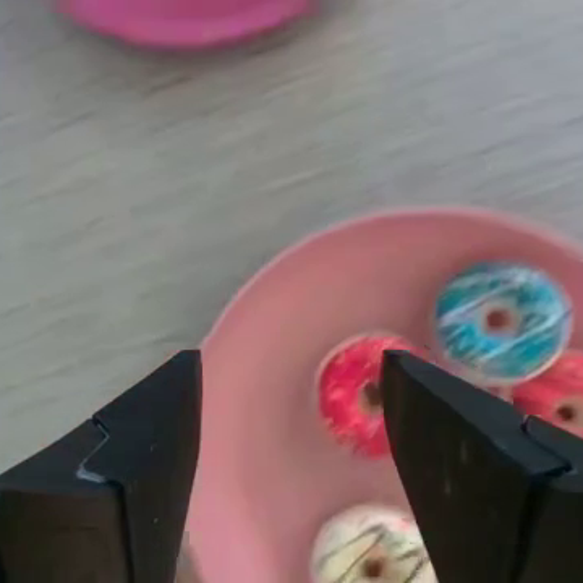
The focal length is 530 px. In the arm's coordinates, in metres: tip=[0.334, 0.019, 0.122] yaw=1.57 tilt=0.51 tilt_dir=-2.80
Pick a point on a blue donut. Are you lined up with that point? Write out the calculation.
Blue donut: at (502, 323)
Going straight down, the gripper lands at: (326, 368)
Offset right in the picture ≈ 0.068 m
Offset up in the picture ≈ 0.018 m
Picture right, in the arm's axes = (cos(yaw), sin(yaw)) = (cos(1.57), sin(1.57)) = (0.001, 1.000)
Picture up, in the arm's axes = (-sin(yaw), cos(yaw)) = (-1.000, 0.001)
Move = offset right × picture right + offset up × picture up = 0.068 × (0.001, 1.000) + 0.018 × (-1.000, 0.001) = (-0.018, 0.068) m
Goal = tip + move = (0.334, 0.019) + (-0.018, 0.068) = (0.316, 0.087) m
Length of the move = √((-0.018)² + 0.068²) = 0.070 m
Lined up (within 0.02 m)? 0.070 ≥ 0.02, so no
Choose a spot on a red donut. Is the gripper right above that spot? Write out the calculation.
Red donut: at (357, 394)
Going straight down, the gripper lands at: (326, 368)
Offset right in the picture ≈ 0.013 m
Offset up in the picture ≈ -0.010 m
Picture right, in the arm's axes = (cos(yaw), sin(yaw)) = (cos(1.57), sin(1.57)) = (0.001, 1.000)
Picture up, in the arm's axes = (-sin(yaw), cos(yaw)) = (-1.000, 0.001)
Move = offset right × picture right + offset up × picture up = 0.013 × (0.001, 1.000) + (-0.010) × (-1.000, 0.001) = (0.010, 0.013) m
Goal = tip + move = (0.334, 0.019) + (0.010, 0.013) = (0.344, 0.032) m
Length of the move = √(0.010² + 0.013²) = 0.016 m
Lined up (within 0.02 m)? 0.016 < 0.02, so yes
